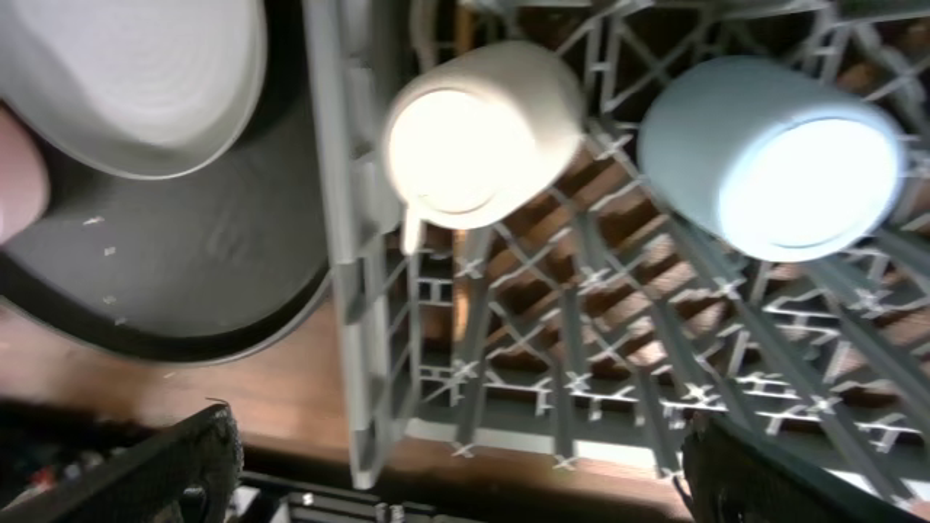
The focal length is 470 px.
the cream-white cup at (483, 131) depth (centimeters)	16
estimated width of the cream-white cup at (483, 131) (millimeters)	58
